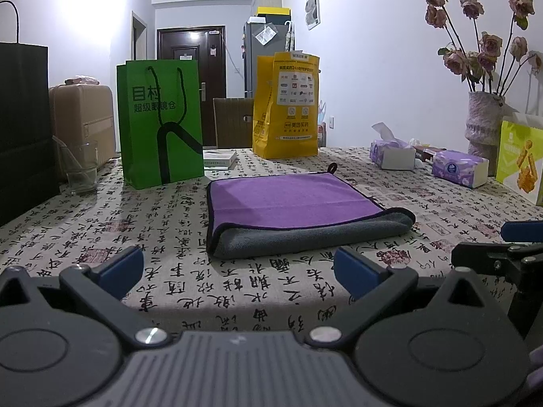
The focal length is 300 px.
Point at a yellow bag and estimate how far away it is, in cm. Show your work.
Pixel: (284, 132)
Endpoints: (254, 105), (317, 106)
Size in the image = √((317 - 254)² + (106 - 105)²) = 63 px
True size ≈ 18.7 cm
Depth = focal length × true size / size in the image = 300 × 18.7 / 63 = 89.0 cm
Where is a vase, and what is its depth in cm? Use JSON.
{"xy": [486, 110], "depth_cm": 59.3}
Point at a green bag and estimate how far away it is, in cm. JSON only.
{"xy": [157, 94], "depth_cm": 57.8}
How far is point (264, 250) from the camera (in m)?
0.34
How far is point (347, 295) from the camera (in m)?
0.26
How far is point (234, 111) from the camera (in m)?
1.52
